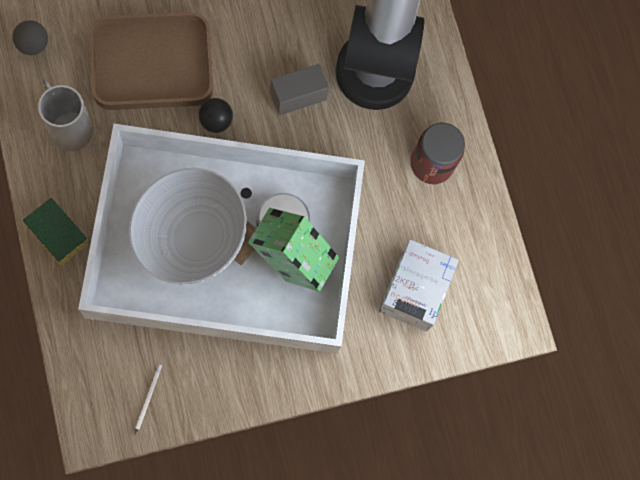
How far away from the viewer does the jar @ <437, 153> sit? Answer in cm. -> 170 centimeters
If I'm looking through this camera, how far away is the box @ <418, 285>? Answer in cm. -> 169 centimeters
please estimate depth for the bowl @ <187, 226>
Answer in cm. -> 171 centimeters
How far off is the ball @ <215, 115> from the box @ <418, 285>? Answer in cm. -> 42 centimeters
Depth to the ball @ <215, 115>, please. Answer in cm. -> 175 centimeters
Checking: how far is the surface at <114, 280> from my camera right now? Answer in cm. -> 172 centimeters
